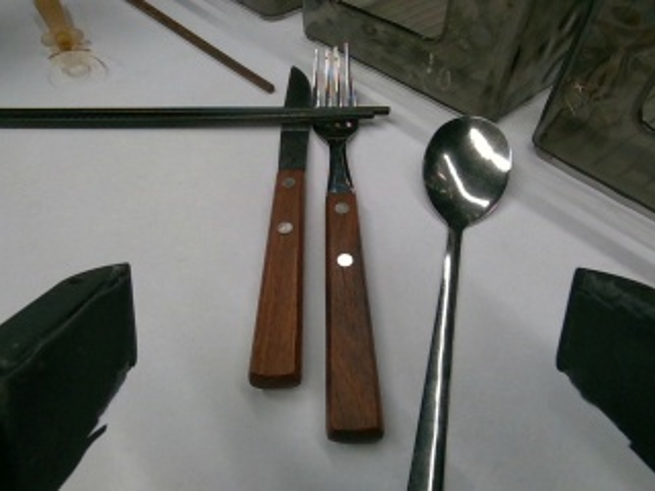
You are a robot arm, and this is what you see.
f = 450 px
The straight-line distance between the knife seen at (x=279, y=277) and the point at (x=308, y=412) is 4.6 centimetres.
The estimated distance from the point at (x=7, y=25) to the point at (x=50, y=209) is 24.1 centimetres.
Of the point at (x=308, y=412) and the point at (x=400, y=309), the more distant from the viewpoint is the point at (x=400, y=309).
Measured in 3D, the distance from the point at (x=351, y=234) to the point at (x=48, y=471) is 12.6 centimetres.
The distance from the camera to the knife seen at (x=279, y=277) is 15.6 centimetres.
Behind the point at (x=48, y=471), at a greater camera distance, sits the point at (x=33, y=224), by 13.3 centimetres.
